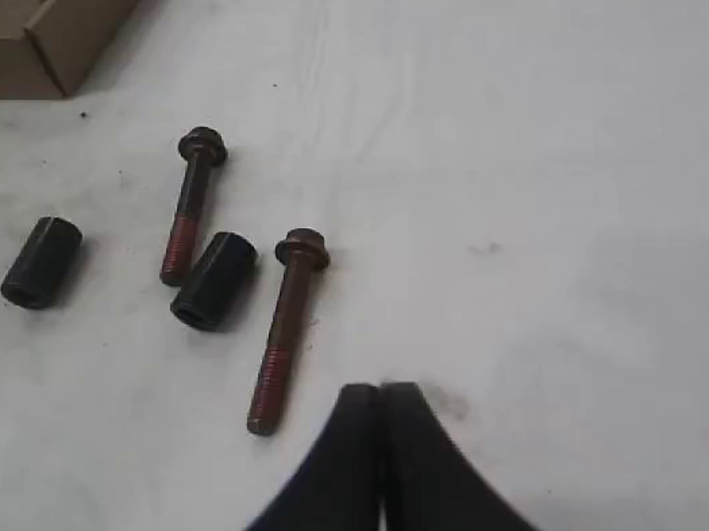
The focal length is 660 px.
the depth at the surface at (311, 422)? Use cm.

Its depth is about 20.8 cm.

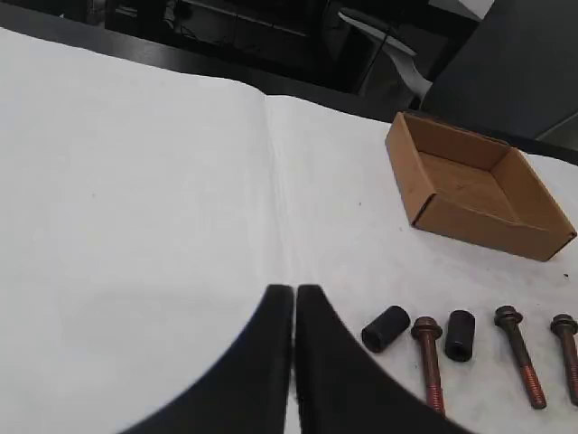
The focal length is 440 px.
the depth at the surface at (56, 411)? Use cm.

Its depth is about 20.5 cm.

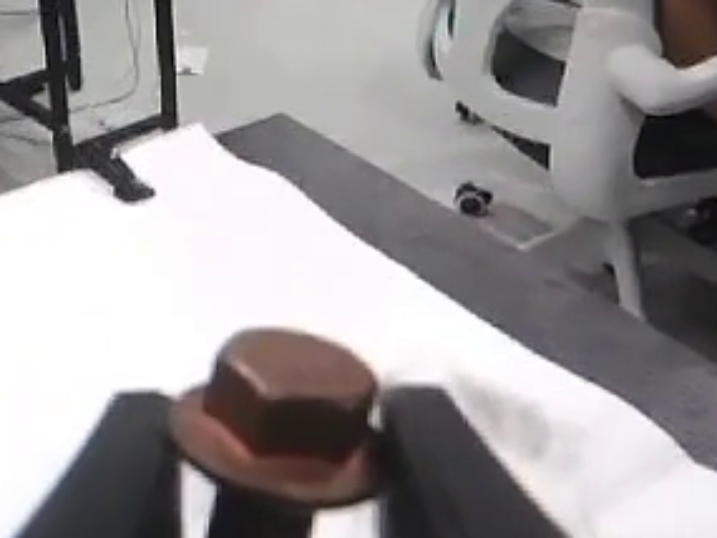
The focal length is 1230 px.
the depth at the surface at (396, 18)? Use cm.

Its depth is about 296.6 cm.

